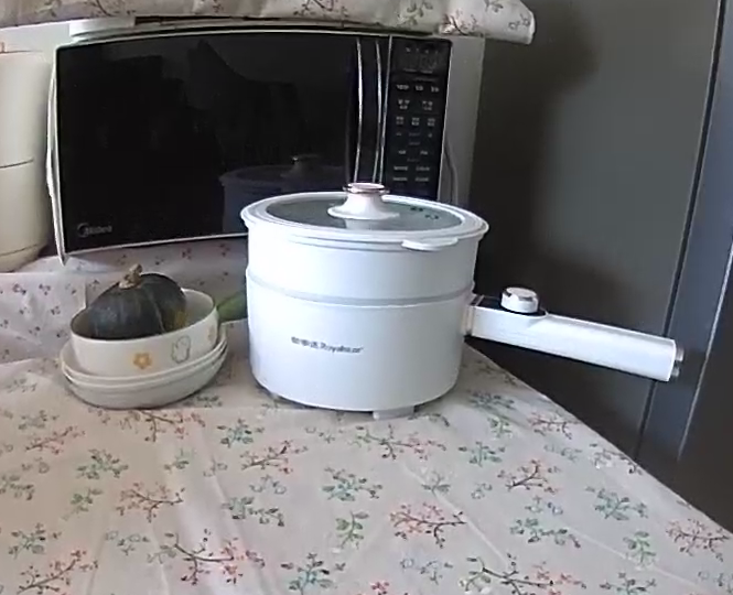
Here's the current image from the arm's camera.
Give me the depth of the point at [380, 51].
A) 1.240 meters
B) 0.748 meters
Answer:
B)
Checking: how far is the point at [574, 101] from my camera right now?
A) 0.828 meters
B) 3.117 meters
C) 1.288 meters
D) 2.004 meters
Answer:
A)
Which sits further from the lens, the point at [678, 214] or the point at [337, 545]?
A) the point at [678, 214]
B) the point at [337, 545]
Answer:
A)
Does the camera see the point at [507, 441] at a greater distance than the point at [194, 50]?
A) Yes
B) No
Answer:
B)
Give me the depth of the point at [93, 50].
A) 0.358 meters
B) 0.106 meters
C) 0.195 meters
D) 0.658 meters
Answer:
D)
how far away is the point at [380, 51] from the point at [507, 441]
A) 1.990 meters
B) 0.955 meters
C) 0.458 meters
Answer:
C)
Please estimate how far the point at [93, 50] lies from the point at [194, 50].
A) 0.109 meters
B) 0.066 meters
C) 0.040 meters
D) 0.024 meters
Answer:
A)
